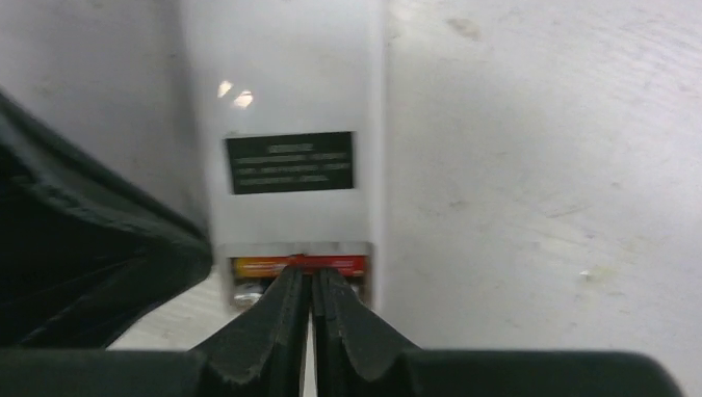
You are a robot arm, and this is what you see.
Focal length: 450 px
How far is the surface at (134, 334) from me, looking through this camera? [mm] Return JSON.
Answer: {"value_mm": 170}
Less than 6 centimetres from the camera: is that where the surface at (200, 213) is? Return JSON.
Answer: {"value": false}
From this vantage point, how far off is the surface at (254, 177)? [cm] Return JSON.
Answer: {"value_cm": 13.3}
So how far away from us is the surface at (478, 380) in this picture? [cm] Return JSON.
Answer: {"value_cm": 3.3}
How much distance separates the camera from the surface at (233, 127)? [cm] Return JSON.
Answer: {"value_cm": 12.8}
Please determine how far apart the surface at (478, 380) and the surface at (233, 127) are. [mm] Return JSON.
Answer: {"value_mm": 110}
